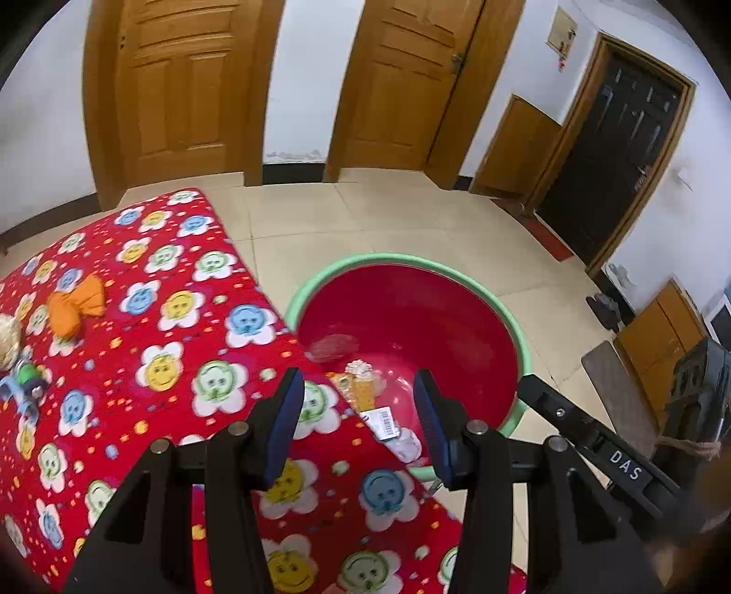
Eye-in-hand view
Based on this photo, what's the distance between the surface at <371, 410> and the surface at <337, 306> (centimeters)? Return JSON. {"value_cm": 17.6}
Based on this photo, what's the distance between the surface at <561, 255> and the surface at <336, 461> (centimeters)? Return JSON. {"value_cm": 228.9}
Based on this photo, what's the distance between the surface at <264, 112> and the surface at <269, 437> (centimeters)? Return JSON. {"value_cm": 144.0}
